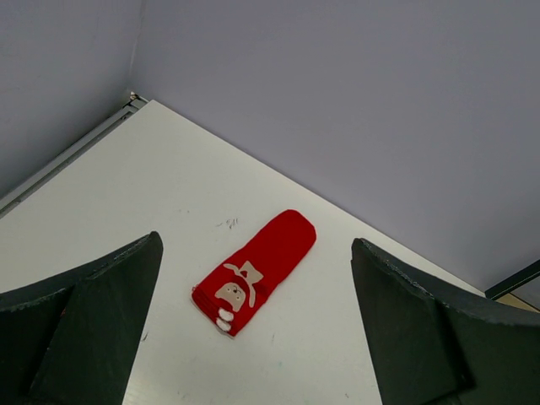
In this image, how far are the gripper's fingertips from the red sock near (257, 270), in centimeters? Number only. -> 35.4
